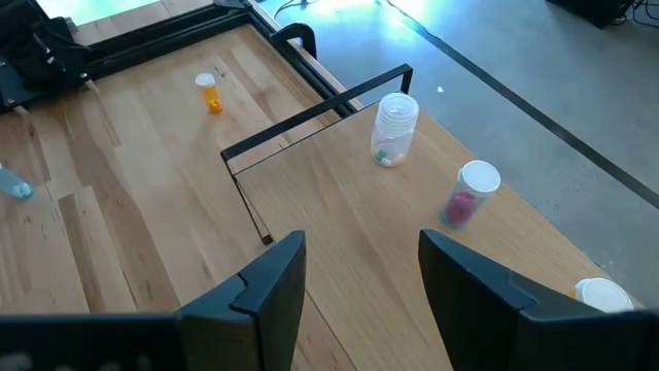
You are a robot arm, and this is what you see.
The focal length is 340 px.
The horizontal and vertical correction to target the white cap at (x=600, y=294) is 13.9 centimetres right and 6.8 centimetres down.
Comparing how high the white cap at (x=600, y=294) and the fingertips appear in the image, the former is lower.
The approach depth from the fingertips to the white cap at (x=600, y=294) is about 5.8 centimetres.
